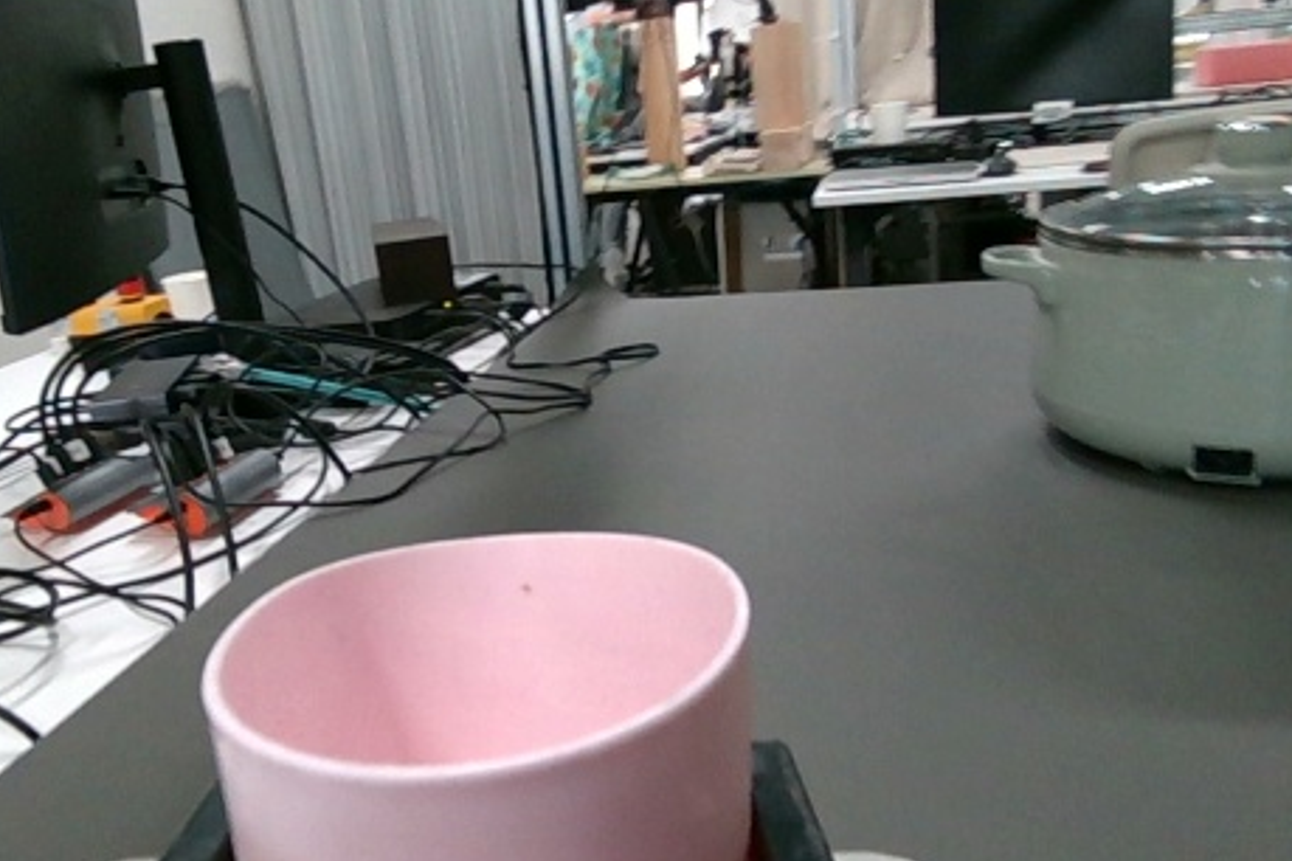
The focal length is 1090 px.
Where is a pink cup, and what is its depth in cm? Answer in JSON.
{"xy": [550, 783], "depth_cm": 10.2}
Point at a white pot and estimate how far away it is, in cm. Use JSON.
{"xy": [1256, 319], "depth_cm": 56.7}
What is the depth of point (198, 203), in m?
0.94
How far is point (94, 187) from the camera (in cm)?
84.1
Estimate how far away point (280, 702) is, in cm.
13.8
